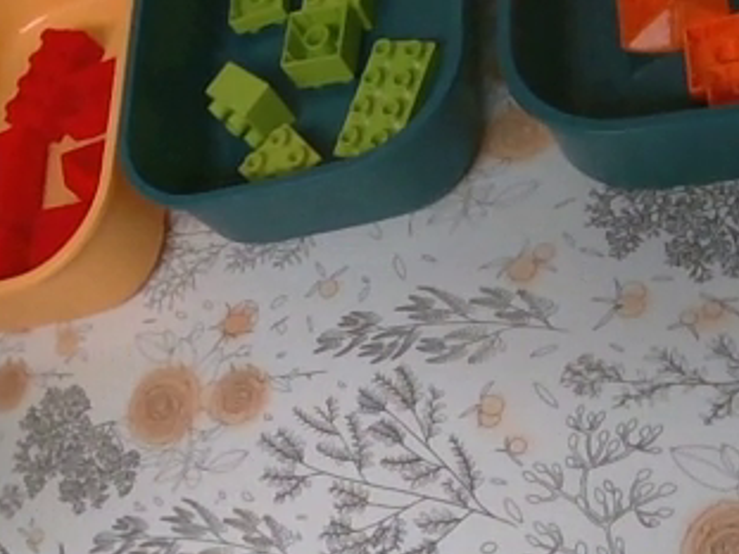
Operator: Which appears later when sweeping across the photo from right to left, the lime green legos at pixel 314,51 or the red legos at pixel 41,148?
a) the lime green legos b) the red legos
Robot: b
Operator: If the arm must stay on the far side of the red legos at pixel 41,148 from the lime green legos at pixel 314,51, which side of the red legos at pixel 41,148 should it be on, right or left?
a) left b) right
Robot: a
